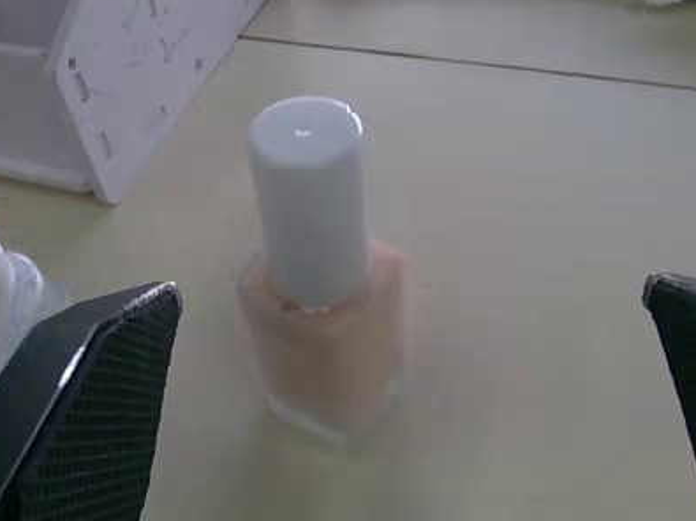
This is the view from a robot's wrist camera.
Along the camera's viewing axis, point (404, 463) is 19.8 centimeters out.
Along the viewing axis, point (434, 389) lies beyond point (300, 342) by 4.4 centimeters.
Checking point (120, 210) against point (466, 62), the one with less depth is point (120, 210).
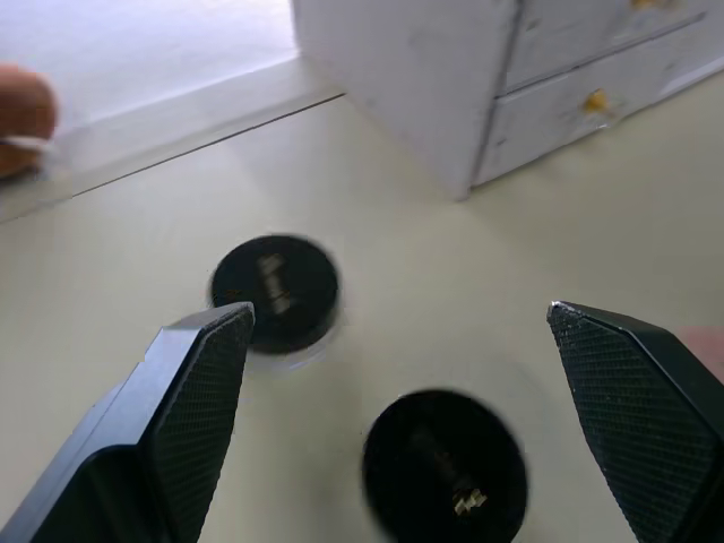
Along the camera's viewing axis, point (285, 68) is 31.8 centimeters out.
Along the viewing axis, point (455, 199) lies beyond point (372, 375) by 6.0 centimeters.
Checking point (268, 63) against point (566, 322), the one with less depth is point (566, 322).
